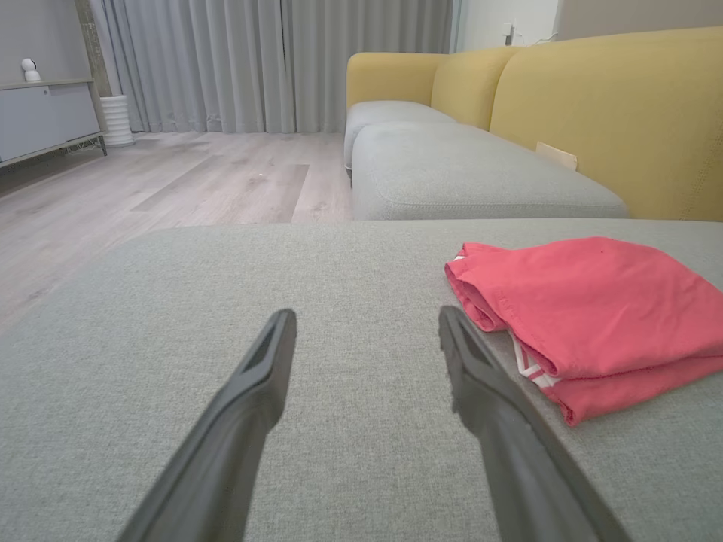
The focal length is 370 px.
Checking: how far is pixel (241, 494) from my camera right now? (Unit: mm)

about 65 millimetres

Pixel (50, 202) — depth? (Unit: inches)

about 68 inches

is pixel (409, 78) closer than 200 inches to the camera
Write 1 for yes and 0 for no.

1

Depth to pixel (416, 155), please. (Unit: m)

about 0.97 metres

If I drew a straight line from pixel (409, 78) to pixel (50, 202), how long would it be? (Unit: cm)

about 233 centimetres

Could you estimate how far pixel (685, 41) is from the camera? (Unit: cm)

about 71 centimetres

